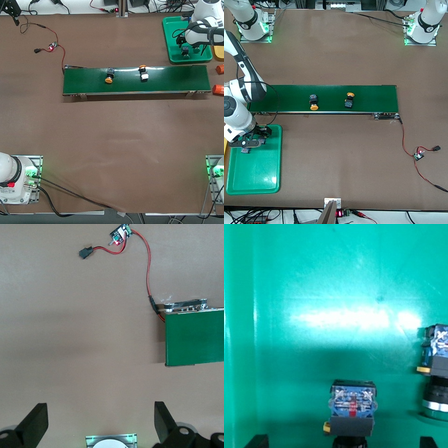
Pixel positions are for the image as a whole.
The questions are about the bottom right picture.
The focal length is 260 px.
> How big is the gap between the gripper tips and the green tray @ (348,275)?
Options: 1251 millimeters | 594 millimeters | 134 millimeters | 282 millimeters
134 millimeters
